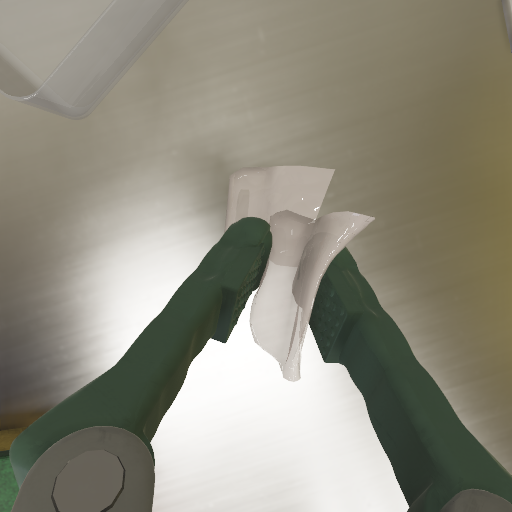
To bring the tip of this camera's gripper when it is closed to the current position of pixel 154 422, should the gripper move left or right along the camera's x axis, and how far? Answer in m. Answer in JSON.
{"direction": "left", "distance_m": 0.031}

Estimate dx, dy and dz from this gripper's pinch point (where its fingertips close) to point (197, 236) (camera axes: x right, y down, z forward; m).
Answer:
(-0.047, -0.013, 0.087)

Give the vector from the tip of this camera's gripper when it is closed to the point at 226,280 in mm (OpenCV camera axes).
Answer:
(-18, 6, -37)

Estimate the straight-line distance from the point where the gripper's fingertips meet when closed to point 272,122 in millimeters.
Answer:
115

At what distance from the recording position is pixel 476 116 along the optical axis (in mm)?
221

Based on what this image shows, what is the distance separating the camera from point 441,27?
213 millimetres

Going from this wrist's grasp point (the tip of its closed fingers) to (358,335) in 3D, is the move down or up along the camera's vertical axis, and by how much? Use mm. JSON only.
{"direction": "down", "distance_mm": 22}

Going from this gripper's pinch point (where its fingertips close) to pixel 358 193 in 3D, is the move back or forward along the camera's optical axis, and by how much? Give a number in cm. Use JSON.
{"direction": "forward", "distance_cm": 8.8}

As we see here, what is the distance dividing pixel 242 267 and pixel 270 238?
22 millimetres

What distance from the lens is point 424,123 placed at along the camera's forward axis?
0.220m

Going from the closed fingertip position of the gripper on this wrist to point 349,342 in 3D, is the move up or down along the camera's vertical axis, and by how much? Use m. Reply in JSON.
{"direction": "down", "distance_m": 0.025}

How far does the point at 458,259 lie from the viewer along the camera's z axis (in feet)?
0.762

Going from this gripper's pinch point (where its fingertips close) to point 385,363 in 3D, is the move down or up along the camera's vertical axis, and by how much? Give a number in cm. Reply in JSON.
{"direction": "down", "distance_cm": 2.6}

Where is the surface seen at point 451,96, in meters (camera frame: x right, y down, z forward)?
(0.122, -0.099, 0.218)

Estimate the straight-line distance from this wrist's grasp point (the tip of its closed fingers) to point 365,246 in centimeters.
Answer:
11.1

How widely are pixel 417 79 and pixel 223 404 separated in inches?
9.56

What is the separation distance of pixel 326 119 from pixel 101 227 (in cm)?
15.5

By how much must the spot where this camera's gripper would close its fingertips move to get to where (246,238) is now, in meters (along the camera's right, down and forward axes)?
(-0.013, -0.007, -0.019)

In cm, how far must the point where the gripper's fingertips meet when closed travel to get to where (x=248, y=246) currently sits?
2.4

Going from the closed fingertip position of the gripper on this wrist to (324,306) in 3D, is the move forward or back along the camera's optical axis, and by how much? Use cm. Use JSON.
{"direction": "back", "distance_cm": 2.4}
